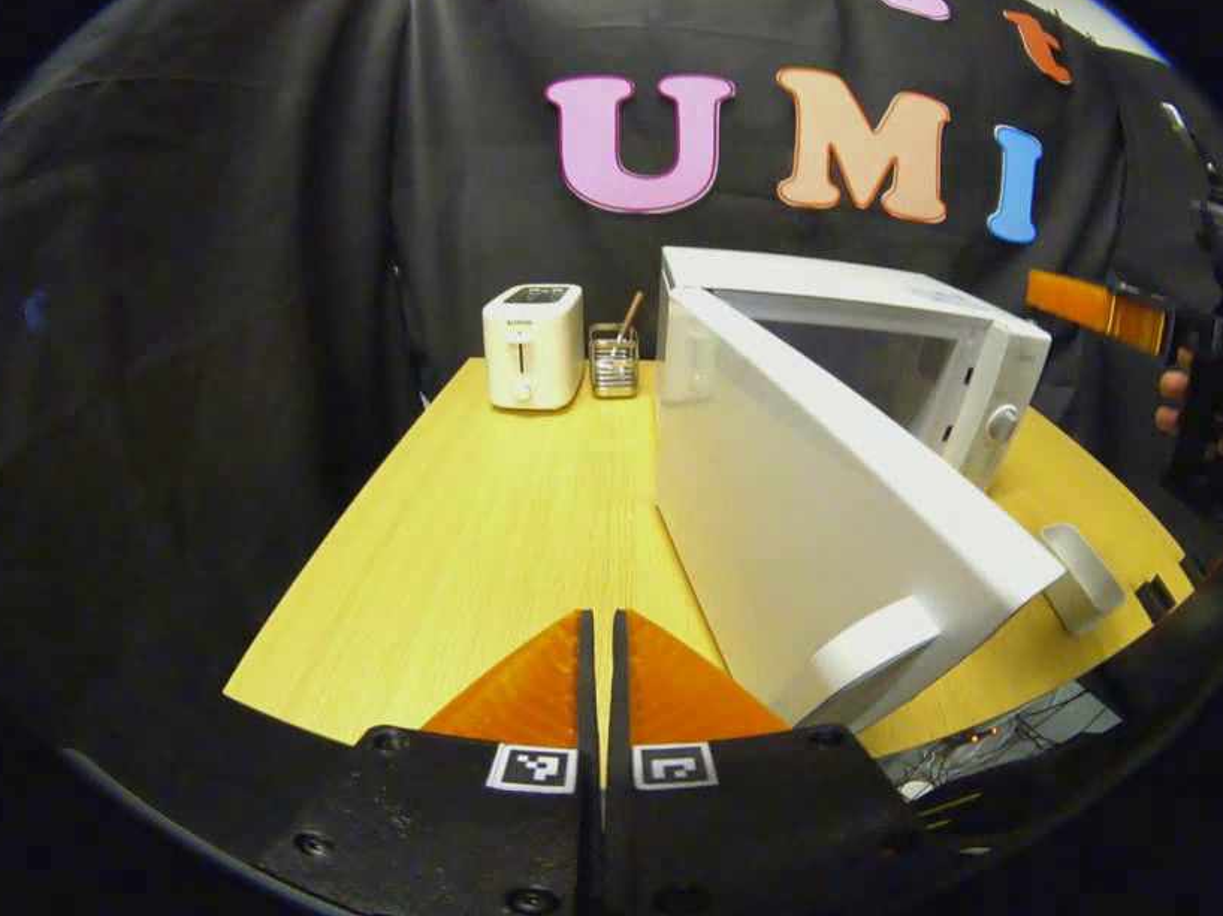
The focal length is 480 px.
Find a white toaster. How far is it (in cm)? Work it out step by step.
Location: (531, 316)
Edges: (484, 349), (581, 345)
Size in the image = √((581 − 484)² + (349 − 345)²) = 97 px
Real size ≈ 13.0 cm
Depth = focal length × real size / size in the image = 480 × 13.0 / 97 = 64.3 cm
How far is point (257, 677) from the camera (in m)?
0.237
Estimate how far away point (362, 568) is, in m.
0.367
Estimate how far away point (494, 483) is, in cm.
49.7
